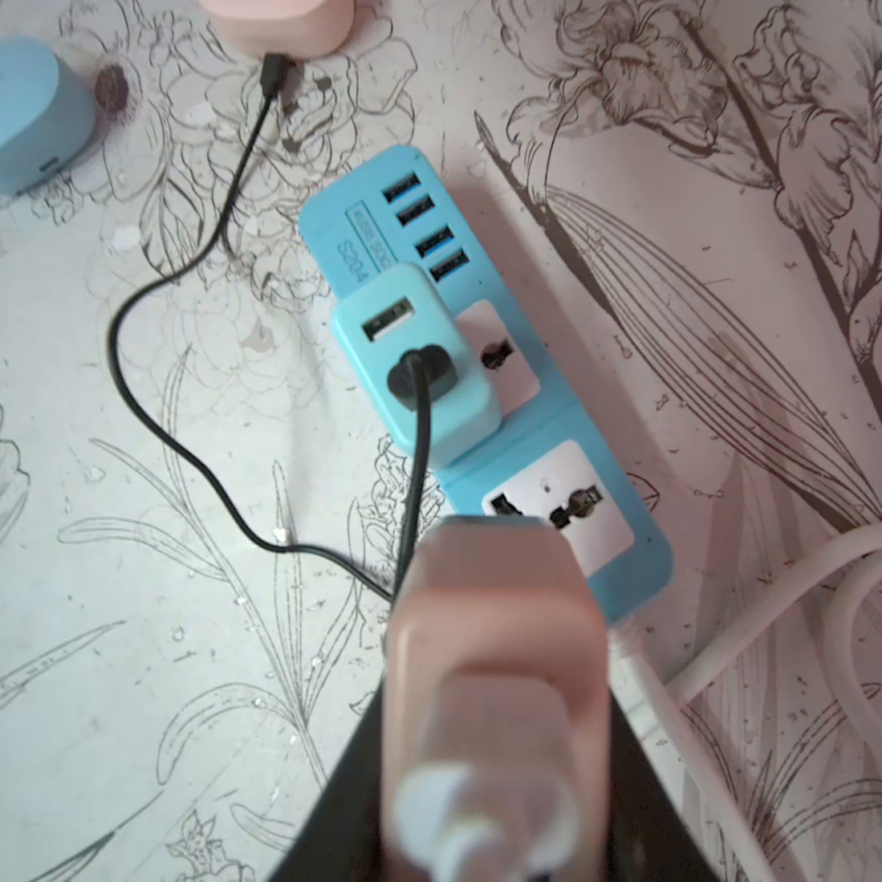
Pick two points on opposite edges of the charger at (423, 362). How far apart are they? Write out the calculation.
True size: about 2.5 cm
Edges: (368, 394), (465, 339)
Size in pixels = sqrt((465 - 368)^2 + (394 - 339)^2) = 112 px
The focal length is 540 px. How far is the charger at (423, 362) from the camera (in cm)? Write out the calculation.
Distance = focal length * true size / size in pixels = 540 * 2.5 / 112 = 12.1 cm
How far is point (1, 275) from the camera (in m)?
0.218
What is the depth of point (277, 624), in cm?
18.6
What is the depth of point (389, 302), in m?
0.125
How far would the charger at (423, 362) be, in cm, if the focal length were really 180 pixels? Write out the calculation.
Distance = focal length * true size / size in pixels = 180 * 2.5 / 112 = 4.0 cm
